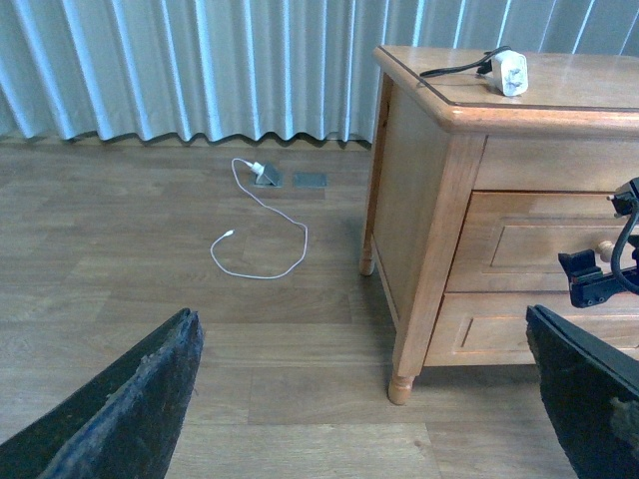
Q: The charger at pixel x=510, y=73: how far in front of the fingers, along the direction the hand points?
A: 36 cm.
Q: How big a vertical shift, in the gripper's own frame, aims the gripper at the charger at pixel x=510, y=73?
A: Up: 2 cm.
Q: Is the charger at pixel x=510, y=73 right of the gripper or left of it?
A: Right.
